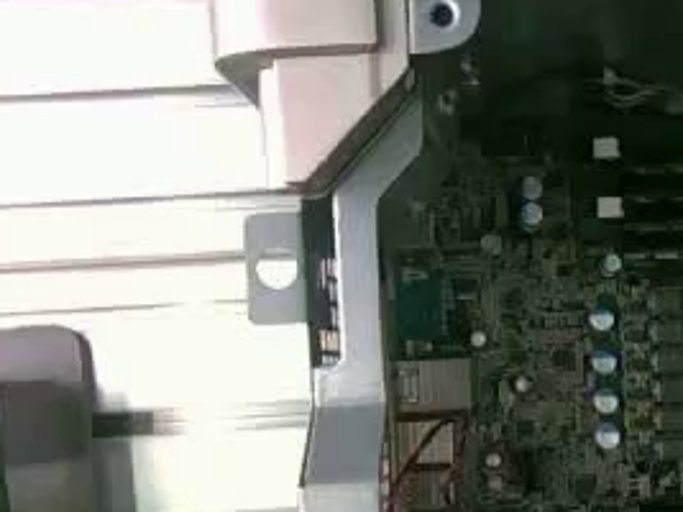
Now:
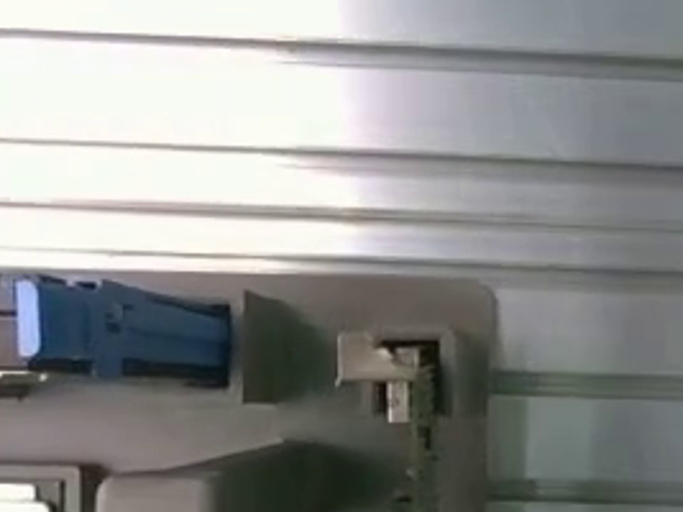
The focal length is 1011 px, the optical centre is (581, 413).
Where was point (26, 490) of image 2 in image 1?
out of view
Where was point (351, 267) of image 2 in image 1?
out of view
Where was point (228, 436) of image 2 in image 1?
out of view
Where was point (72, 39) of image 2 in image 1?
out of view
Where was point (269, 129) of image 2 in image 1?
out of view
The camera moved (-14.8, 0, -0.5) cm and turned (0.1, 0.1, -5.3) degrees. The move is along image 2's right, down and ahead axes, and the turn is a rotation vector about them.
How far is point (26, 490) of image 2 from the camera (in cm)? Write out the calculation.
In image 1: out of view, so can't triangulate
Depth ≈ 35.4 cm
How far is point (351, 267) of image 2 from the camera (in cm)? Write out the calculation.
In image 1: out of view, so can't triangulate
Depth ≈ 37.5 cm
